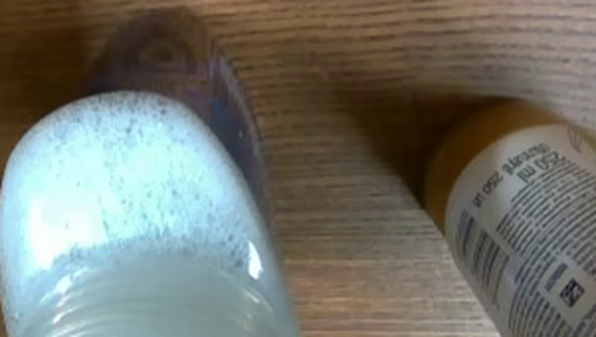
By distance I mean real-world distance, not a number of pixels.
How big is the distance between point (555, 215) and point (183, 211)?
0.081m

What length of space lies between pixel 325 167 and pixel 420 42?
0.045 metres

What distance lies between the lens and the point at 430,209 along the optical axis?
20.4 cm

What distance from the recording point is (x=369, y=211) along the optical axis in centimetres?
21.1

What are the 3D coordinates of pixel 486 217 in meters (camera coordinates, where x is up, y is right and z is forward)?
(-0.012, 0.044, 0.165)

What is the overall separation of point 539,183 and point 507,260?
0.062 ft

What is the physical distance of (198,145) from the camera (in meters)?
0.116

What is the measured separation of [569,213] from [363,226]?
0.078 metres

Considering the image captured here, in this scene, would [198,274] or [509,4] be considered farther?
[509,4]

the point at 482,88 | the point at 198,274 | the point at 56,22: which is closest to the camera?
the point at 198,274

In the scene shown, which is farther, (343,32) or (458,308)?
(458,308)

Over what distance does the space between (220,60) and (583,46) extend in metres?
0.102

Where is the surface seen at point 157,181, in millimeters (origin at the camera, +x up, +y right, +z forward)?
(-2, -25, 110)

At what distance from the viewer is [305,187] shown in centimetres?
20.6

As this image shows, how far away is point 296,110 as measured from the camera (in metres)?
0.196

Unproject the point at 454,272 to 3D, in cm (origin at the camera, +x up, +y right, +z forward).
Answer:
(-3.4, 5.0, 22.3)

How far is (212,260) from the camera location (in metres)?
0.108

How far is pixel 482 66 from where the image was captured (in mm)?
198

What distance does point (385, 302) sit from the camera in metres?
0.224

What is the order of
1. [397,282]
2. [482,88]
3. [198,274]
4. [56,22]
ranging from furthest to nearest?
[397,282] > [482,88] > [56,22] > [198,274]

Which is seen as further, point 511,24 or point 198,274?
point 511,24

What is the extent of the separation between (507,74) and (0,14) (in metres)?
0.148

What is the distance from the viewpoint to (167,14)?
0.181 m
